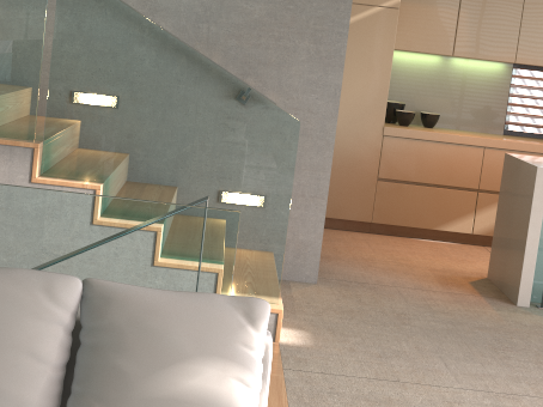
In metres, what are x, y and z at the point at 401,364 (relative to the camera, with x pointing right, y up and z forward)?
(0.63, -0.79, 5.24)

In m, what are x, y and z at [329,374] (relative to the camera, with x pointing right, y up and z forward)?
(0.27, -0.79, 4.95)

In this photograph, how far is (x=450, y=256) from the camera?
325 inches

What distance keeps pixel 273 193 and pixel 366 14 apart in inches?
142

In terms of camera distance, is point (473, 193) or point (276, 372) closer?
point (276, 372)

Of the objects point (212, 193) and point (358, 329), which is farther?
point (358, 329)

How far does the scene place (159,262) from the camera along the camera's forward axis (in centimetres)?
319

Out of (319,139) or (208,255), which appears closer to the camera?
(208,255)

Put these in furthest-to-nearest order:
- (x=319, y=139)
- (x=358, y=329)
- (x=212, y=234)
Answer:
(x=319, y=139) → (x=358, y=329) → (x=212, y=234)

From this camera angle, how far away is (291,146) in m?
5.28

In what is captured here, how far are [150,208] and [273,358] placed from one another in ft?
6.81

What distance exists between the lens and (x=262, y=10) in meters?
6.48

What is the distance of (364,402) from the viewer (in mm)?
4612

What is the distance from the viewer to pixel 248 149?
5.28 meters

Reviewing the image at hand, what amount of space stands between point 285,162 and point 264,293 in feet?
2.23

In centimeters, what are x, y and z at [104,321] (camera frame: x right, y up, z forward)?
(-40, -28, 255)

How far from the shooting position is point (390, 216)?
8789 mm

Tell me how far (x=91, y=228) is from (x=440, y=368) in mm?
2614

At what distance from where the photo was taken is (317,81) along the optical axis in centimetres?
656

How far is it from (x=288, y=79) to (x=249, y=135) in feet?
4.50

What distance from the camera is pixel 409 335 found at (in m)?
5.80

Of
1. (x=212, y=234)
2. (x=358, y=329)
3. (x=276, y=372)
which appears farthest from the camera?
(x=358, y=329)

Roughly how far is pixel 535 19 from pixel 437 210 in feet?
5.83
